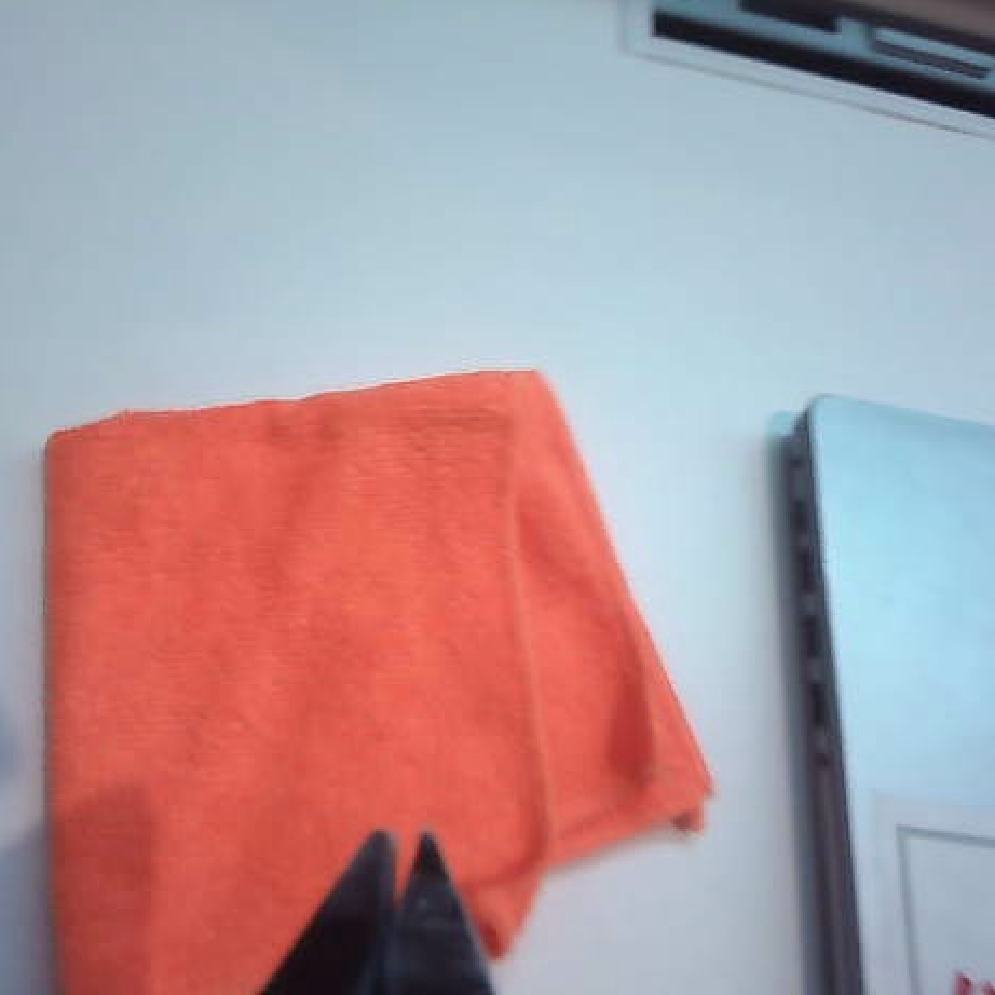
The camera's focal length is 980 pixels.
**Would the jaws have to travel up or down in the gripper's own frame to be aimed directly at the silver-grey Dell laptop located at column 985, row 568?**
down

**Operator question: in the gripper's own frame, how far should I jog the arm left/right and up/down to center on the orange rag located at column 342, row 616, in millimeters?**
left: 35mm, down: 85mm

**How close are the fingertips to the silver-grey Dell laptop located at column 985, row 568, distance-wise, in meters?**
0.275m

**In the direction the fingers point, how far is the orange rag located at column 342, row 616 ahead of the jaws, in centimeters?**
15.3cm

